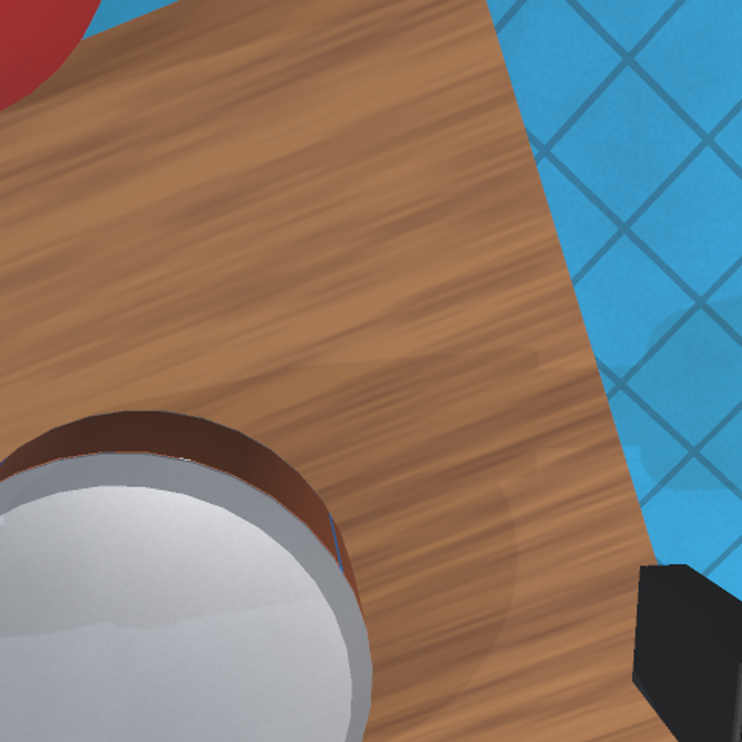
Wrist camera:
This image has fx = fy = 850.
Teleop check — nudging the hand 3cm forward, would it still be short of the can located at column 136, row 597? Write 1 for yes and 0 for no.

0

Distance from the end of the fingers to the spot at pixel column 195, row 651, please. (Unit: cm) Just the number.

2.2

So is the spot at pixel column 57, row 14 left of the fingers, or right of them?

left

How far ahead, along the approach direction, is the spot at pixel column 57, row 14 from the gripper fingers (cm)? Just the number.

2.7

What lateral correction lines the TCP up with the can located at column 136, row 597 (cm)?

left 2.2

